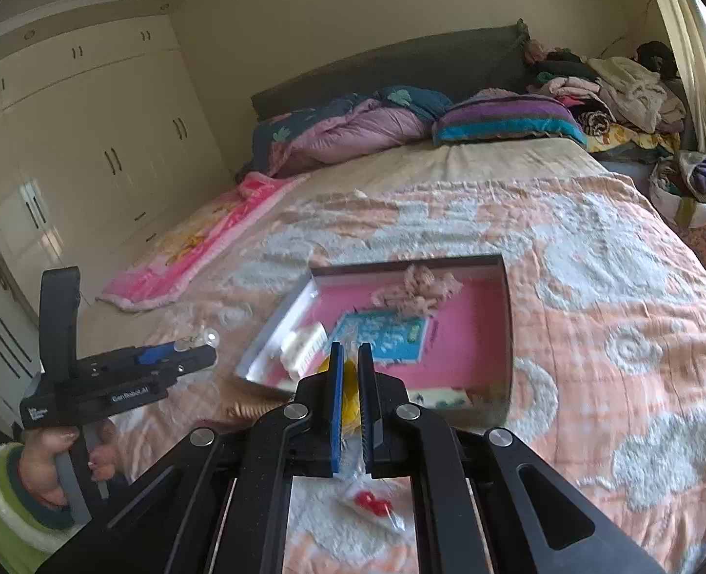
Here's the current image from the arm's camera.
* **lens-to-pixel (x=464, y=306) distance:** 14.0 inches
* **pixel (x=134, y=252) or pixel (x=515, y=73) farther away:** pixel (x=134, y=252)
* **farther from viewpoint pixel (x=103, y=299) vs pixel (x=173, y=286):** pixel (x=103, y=299)
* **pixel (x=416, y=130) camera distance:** 46.3 inches
